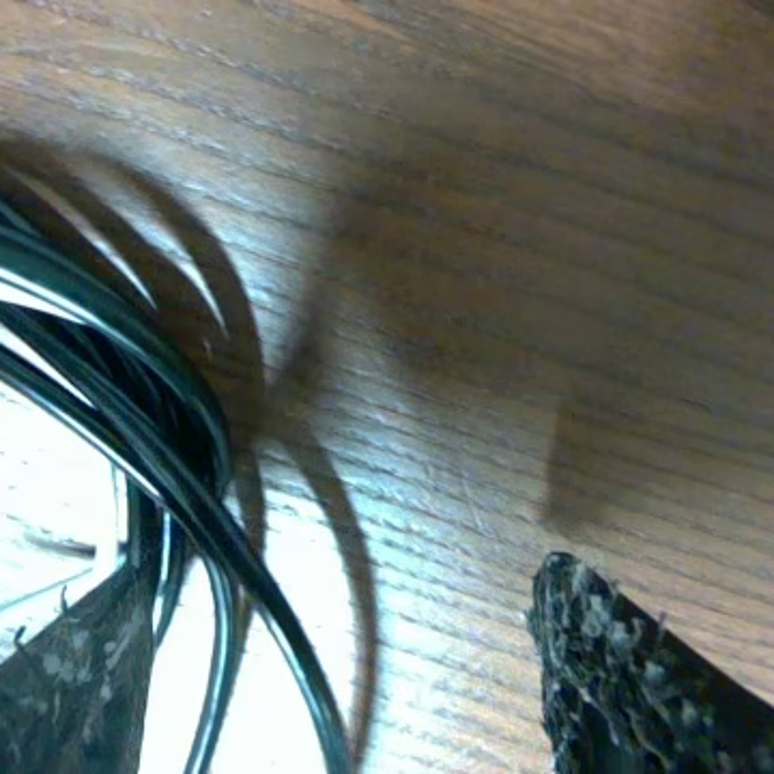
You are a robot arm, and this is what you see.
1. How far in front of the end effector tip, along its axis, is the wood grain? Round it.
2 cm
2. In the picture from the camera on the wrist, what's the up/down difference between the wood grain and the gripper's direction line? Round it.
Up: 5 cm
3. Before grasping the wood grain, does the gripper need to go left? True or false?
False
